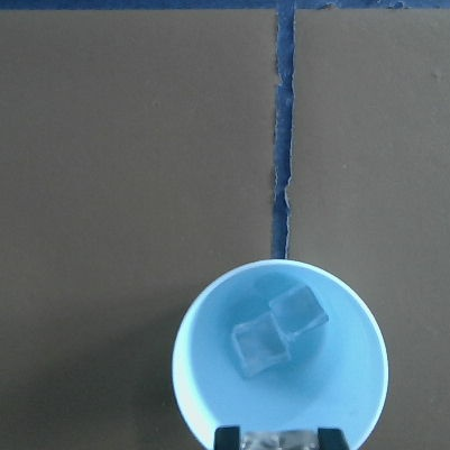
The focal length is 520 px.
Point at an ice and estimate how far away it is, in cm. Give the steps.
Location: (296, 310)
Edge pixels: (276, 322), (317, 301)
Span in the image = √((317 - 276)² + (322 - 301)²) = 46 px
Real span ≈ 2.3 cm
Distance from the camera = focal length · real span / span in the image = 520 · 2.3 / 46 = 26.0 cm
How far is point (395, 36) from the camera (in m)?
0.276
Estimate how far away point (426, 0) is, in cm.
27.6
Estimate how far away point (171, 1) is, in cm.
28.5
